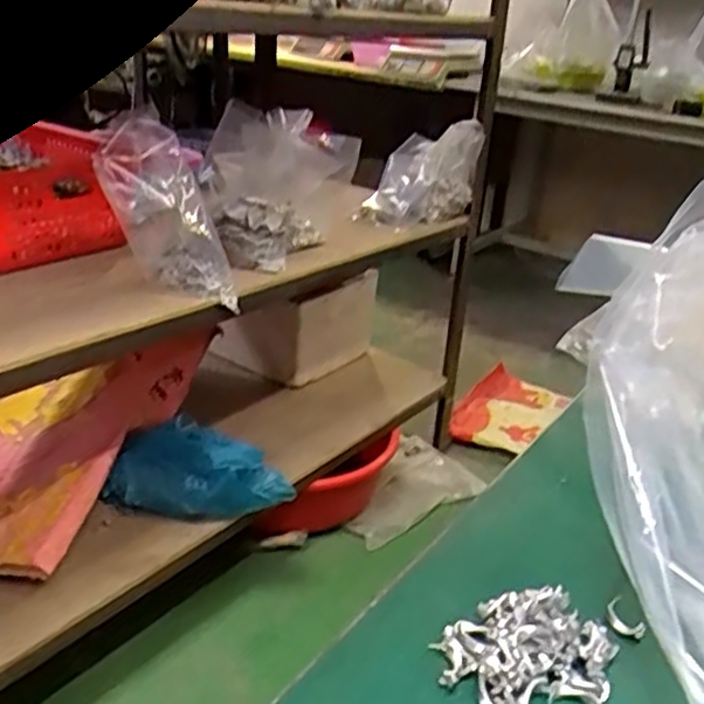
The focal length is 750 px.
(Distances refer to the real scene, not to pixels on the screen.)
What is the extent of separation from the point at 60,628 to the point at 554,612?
0.862 metres

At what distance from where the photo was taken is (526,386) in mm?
2029

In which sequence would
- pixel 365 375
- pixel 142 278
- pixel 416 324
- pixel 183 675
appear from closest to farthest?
pixel 142 278 < pixel 183 675 < pixel 365 375 < pixel 416 324

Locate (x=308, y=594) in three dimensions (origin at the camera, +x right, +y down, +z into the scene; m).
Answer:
(-0.079, 0.435, 1.344)

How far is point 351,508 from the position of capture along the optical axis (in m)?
1.504

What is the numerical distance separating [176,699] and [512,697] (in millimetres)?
957

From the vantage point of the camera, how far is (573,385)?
6.640ft

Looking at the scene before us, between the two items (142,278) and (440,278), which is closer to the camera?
(142,278)

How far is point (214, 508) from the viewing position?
3.745 ft

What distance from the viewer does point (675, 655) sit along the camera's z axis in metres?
0.276

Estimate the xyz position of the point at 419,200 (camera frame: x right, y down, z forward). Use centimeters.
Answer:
(12.9, -29.1, 144.3)

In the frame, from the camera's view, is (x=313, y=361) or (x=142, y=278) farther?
(x=313, y=361)

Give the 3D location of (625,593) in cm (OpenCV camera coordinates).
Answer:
(12.7, 11.2, 34.9)

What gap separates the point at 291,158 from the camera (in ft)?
5.367

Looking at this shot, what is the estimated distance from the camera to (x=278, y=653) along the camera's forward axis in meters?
1.237

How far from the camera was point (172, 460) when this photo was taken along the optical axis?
1.176 metres

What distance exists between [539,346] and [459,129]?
102.1 cm

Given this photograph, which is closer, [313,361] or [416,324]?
[313,361]

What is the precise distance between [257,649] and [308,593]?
0.147 m

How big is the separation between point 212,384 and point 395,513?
1.624ft

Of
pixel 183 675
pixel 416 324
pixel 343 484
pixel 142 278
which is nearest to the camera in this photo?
pixel 142 278

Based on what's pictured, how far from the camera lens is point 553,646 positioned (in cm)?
31.9

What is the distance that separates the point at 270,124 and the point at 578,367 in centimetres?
106.9
